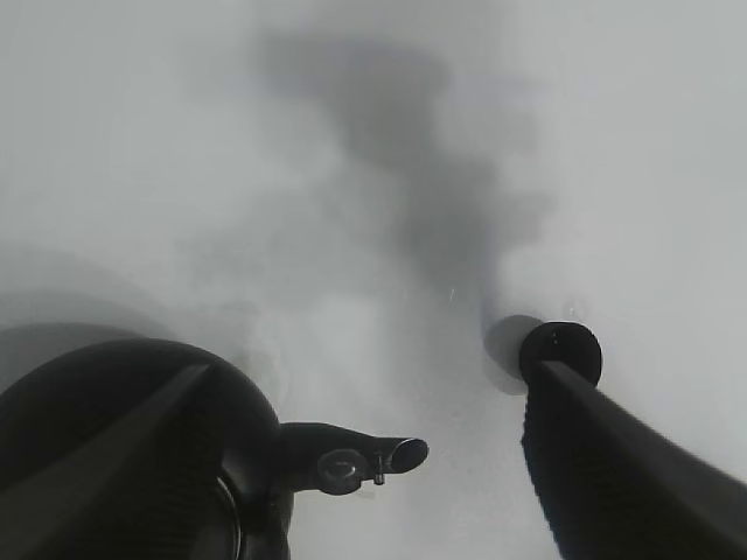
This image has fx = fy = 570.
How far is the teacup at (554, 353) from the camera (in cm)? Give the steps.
True span ~ 5.5 cm
Edges: (518, 354), (601, 353)
Apparent span = sqrt((601 - 518)**2 + (354 - 353)**2) = 83 px
Distance from the camera = focal length * true span / apparent span = 570 * 5.5 / 83 = 37.8 cm
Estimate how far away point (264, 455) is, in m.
0.246
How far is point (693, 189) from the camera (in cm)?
44.2
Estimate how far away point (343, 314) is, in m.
0.338
